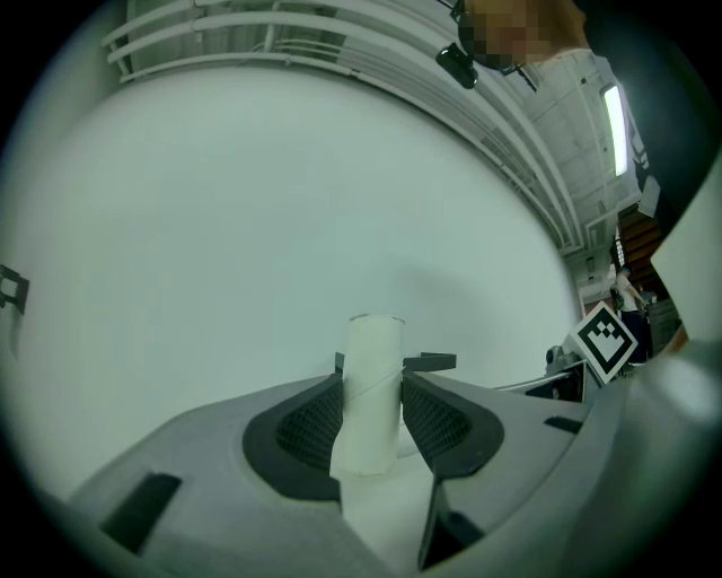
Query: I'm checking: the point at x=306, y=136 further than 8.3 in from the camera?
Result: yes
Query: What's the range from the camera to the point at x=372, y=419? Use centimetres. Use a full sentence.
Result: Looking through the camera, the point at x=372, y=419 is about 10.0 cm away.
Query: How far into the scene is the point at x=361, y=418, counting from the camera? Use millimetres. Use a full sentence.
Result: From where the picture was taken, the point at x=361, y=418 is about 100 mm away.
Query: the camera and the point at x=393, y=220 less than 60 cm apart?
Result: yes
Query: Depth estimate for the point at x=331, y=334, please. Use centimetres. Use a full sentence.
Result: The point at x=331, y=334 lies at roughly 27.0 cm from the camera.
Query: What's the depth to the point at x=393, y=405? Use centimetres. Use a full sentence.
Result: The range from the camera to the point at x=393, y=405 is 10.4 cm.
